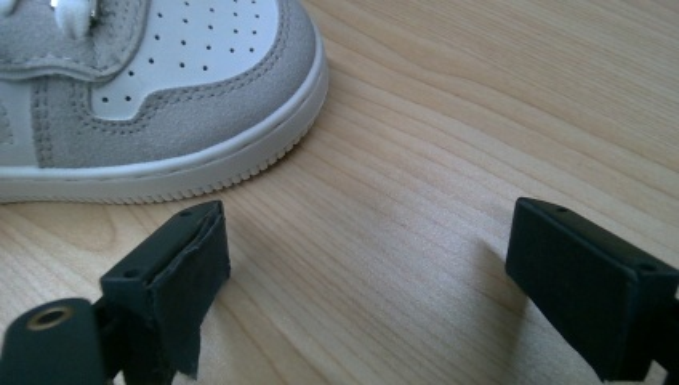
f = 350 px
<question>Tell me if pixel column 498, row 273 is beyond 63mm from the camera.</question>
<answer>yes</answer>
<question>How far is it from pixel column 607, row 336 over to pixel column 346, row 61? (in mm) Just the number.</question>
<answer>123</answer>
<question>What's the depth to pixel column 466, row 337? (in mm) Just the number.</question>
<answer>93</answer>
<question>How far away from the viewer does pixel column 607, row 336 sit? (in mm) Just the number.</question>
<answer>61</answer>
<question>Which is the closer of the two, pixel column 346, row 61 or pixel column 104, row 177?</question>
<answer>pixel column 104, row 177</answer>
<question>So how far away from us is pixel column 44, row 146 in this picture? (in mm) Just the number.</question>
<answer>87</answer>
